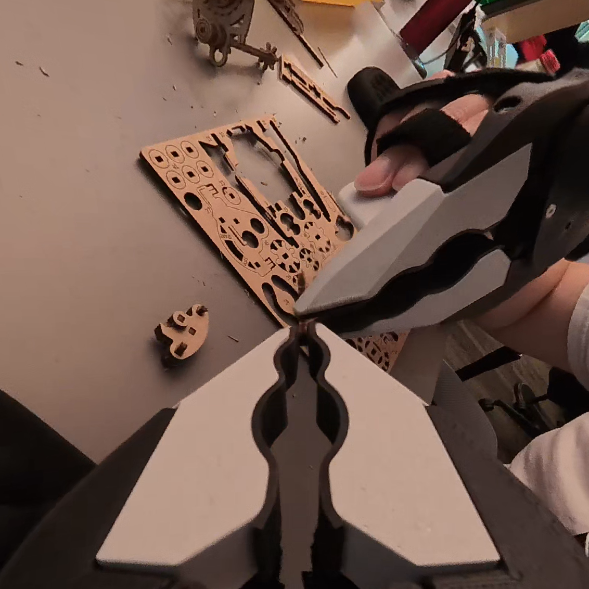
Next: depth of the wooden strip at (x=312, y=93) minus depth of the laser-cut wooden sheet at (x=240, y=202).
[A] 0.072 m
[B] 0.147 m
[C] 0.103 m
B
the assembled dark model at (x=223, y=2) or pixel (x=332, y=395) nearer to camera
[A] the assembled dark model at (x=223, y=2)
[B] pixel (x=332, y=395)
B
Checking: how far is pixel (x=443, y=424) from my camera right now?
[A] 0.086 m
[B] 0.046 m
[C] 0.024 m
A
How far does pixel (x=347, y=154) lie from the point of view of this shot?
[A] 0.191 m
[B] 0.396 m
B
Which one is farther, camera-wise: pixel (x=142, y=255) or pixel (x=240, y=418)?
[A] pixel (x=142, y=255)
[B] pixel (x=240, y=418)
A
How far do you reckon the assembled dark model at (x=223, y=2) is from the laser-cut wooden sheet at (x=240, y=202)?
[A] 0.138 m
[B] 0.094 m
A
